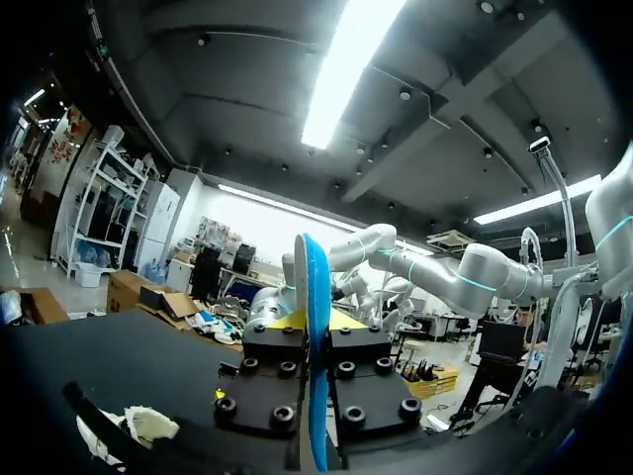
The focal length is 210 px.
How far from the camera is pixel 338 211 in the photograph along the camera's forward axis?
4.82 metres

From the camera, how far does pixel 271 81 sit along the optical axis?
2318 mm

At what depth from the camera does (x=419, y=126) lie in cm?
205.1

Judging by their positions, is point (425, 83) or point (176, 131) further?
point (176, 131)

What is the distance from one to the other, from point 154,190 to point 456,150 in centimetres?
532.8

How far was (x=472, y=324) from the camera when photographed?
470.1 centimetres

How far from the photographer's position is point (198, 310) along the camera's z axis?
4.578 feet

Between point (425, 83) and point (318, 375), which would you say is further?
point (425, 83)

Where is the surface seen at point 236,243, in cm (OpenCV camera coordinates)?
(-186.6, 27.0, 453.1)

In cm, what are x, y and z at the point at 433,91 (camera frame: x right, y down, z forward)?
(137.7, -168.2, 179.7)

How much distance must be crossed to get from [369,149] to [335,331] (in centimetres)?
368.7

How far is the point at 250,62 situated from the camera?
78.69 inches

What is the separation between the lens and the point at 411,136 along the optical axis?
2.25m

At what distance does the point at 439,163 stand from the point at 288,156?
117.48 inches

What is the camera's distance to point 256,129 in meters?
3.46

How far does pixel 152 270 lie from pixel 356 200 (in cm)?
462.8

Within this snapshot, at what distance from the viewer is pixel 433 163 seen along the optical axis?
3169 millimetres

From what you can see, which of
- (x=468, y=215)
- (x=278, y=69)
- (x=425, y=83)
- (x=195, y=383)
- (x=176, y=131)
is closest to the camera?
(x=195, y=383)

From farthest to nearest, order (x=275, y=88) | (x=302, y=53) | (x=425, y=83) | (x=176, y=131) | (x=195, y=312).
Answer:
(x=176, y=131)
(x=275, y=88)
(x=302, y=53)
(x=425, y=83)
(x=195, y=312)

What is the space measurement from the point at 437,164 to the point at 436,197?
117.7 cm

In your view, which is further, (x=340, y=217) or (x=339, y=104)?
(x=340, y=217)

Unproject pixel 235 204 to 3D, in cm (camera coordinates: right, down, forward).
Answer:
(-198.5, -66.8, 473.1)

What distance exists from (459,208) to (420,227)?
1.30 metres
